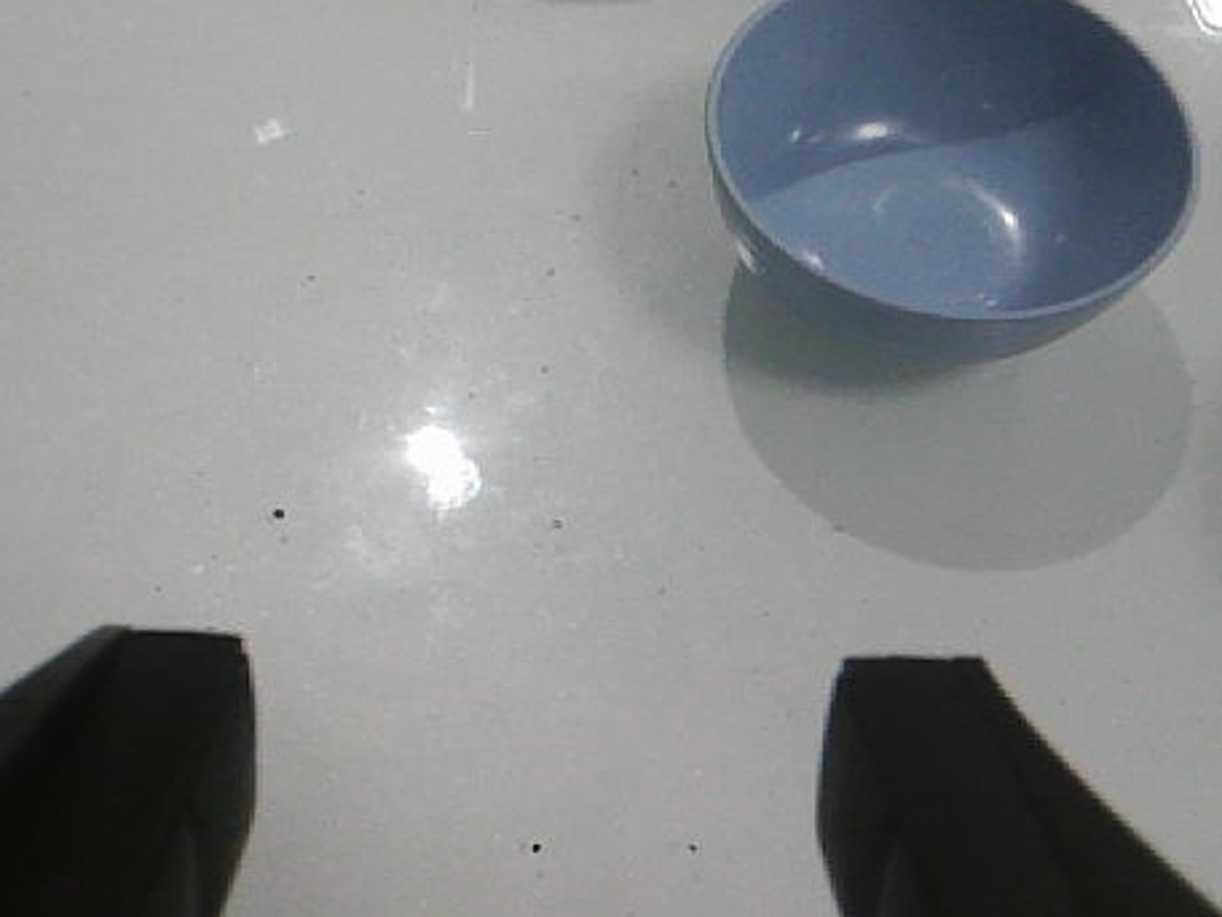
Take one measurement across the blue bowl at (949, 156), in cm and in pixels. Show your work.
Real size: about 13.1 cm
Edge pixels: (713, 83), (1176, 238)
Size in the image = sqrt((1176 - 713)^2 + (238 - 83)^2) = 488 px
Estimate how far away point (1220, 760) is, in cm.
32.9
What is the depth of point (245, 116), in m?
0.45
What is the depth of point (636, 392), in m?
0.39
